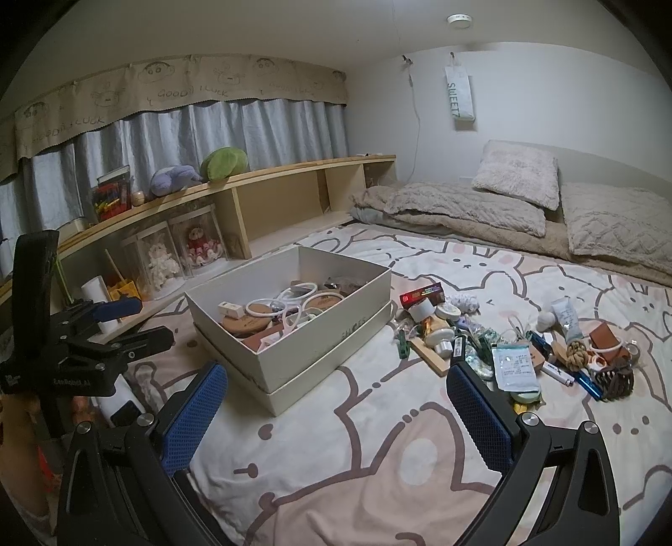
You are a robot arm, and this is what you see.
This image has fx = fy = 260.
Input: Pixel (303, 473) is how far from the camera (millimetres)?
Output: 243mm
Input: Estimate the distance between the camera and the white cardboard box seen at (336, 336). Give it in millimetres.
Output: 391mm
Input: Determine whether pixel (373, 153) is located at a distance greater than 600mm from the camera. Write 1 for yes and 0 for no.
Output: 1
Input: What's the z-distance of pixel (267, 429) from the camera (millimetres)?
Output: 306mm
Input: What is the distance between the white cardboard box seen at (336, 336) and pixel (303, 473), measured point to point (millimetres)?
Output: 207mm
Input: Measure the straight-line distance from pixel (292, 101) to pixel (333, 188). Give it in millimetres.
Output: 555mm
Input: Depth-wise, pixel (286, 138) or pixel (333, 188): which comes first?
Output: pixel (286, 138)
